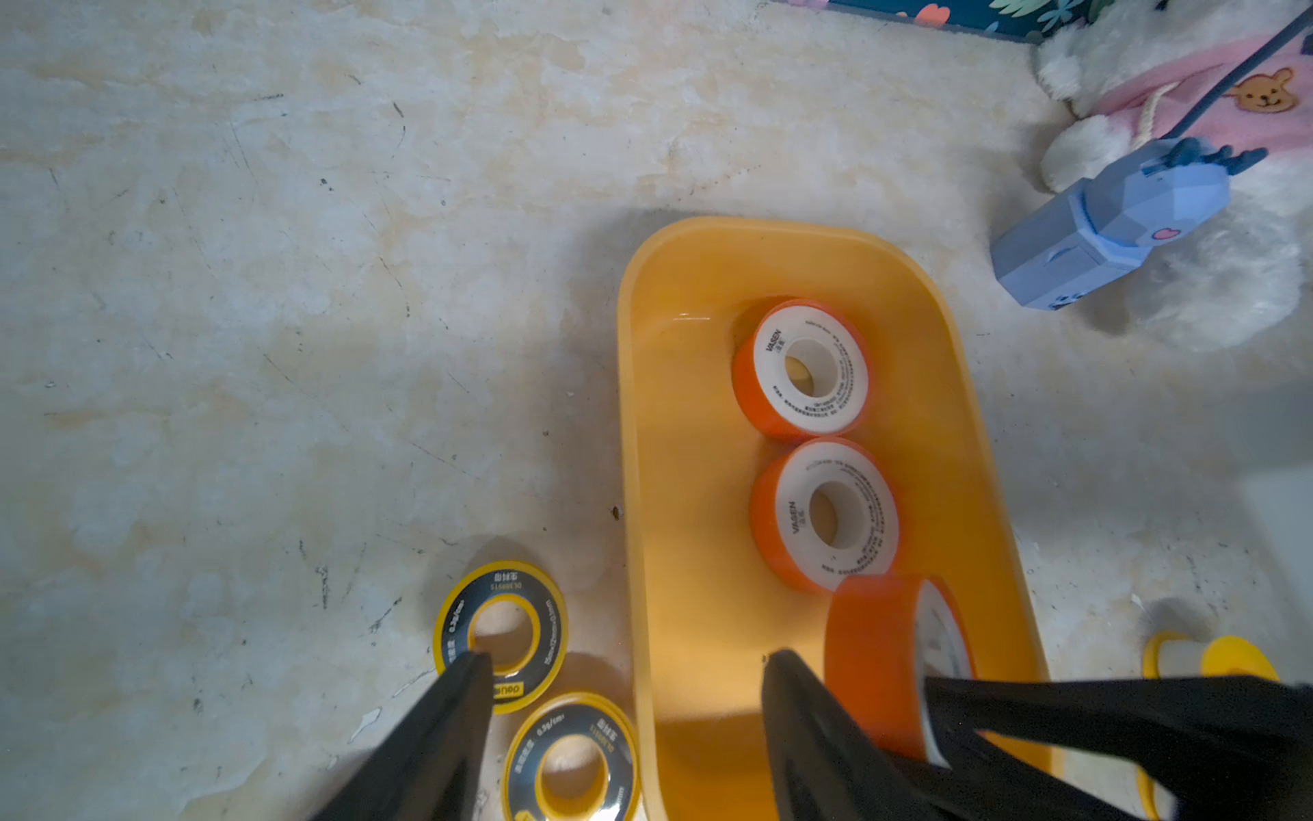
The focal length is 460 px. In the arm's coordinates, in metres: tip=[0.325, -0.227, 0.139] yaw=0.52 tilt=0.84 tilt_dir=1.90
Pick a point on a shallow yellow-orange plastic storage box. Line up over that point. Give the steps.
Shallow yellow-orange plastic storage box: pixel (718, 614)
Spot straight below the gripper: (583, 626)
Error right in the picture ≈ 0.063 m
Error up in the picture ≈ 0.005 m
Picture right, in the arm's axes = (cos(yaw), sin(yaw)) = (cos(0.52), sin(0.52)) = (0.868, 0.497)
Picture up, in the arm's axes = (-sin(yaw), cos(yaw)) = (-0.497, 0.868)
Move = error right × picture right + error up × picture up = 0.063 × (0.868, 0.497) + 0.005 × (-0.497, 0.868) = (0.052, 0.036) m
New position = tip + move = (0.325, -0.227) + (0.052, 0.036) = (0.377, -0.191) m
Distance to move = √(0.052² + 0.036²) = 0.063 m
Lined up before the move (within 0.02 m)? 0.063 ≥ 0.02, so no
